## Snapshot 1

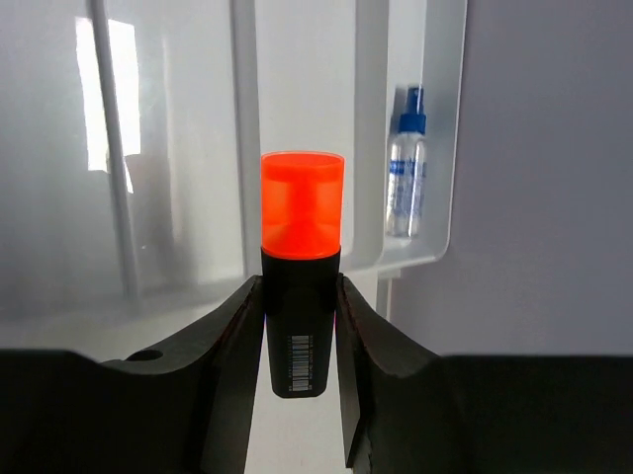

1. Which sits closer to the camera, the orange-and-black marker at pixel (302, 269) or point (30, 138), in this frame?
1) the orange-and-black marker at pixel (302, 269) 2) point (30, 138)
1) the orange-and-black marker at pixel (302, 269)
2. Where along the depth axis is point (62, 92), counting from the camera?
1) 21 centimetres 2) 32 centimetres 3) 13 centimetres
1) 21 centimetres
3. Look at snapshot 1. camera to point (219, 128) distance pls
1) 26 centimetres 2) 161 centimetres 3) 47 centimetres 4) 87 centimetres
1) 26 centimetres
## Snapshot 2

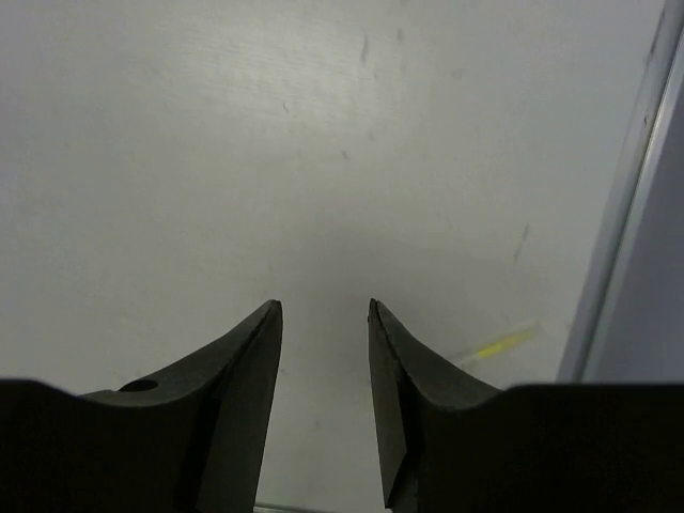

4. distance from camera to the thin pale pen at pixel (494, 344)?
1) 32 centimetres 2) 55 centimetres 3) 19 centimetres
1) 32 centimetres
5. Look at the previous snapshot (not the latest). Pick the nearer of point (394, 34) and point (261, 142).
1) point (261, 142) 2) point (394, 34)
1) point (261, 142)
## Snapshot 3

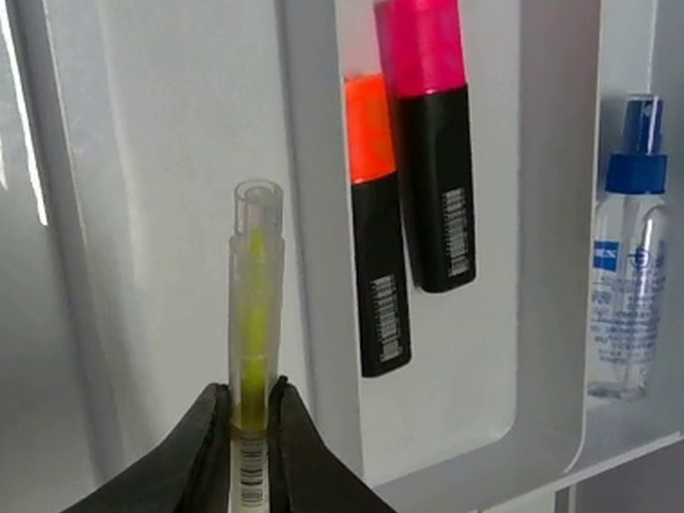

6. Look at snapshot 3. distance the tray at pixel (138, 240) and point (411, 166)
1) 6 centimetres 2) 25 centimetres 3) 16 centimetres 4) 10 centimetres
4) 10 centimetres
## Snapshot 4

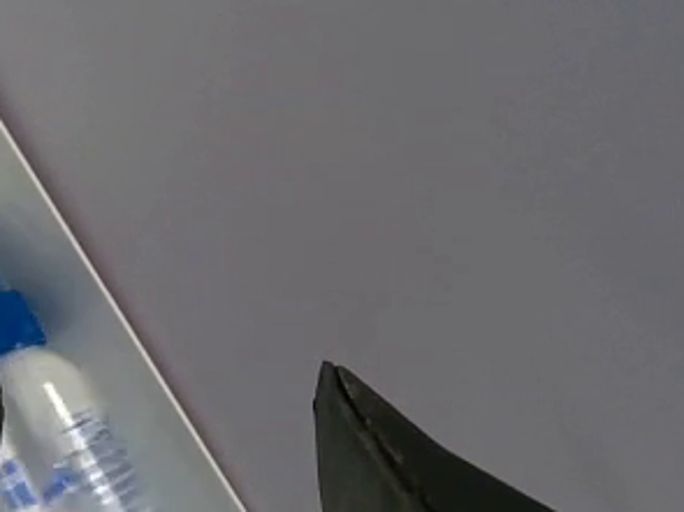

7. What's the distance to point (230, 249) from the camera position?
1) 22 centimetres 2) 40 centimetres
1) 22 centimetres
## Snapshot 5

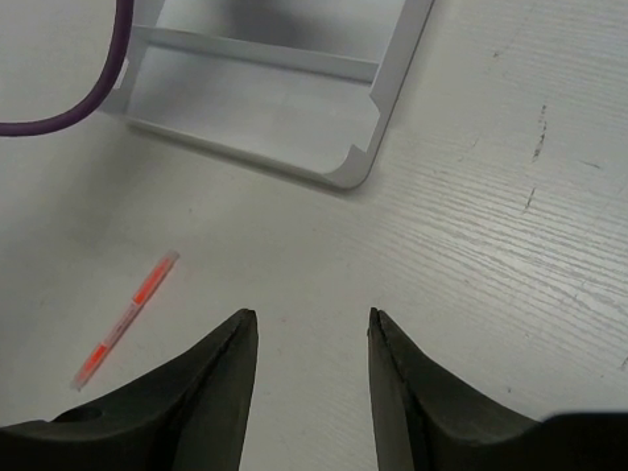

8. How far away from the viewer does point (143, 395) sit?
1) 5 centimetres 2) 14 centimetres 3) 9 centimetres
3) 9 centimetres
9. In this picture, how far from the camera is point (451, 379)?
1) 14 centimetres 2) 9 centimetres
2) 9 centimetres
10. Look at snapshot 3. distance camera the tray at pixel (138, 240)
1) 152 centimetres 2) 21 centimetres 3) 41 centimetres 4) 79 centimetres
2) 21 centimetres
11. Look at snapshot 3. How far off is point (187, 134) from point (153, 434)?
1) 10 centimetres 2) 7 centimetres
1) 10 centimetres
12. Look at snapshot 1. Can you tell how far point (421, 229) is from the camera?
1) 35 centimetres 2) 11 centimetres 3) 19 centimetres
1) 35 centimetres
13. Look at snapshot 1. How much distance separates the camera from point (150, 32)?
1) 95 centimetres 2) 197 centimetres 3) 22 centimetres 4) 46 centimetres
3) 22 centimetres
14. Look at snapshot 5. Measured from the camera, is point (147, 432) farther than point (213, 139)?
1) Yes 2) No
2) No
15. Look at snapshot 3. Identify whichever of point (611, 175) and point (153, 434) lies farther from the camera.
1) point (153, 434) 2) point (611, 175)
2) point (611, 175)
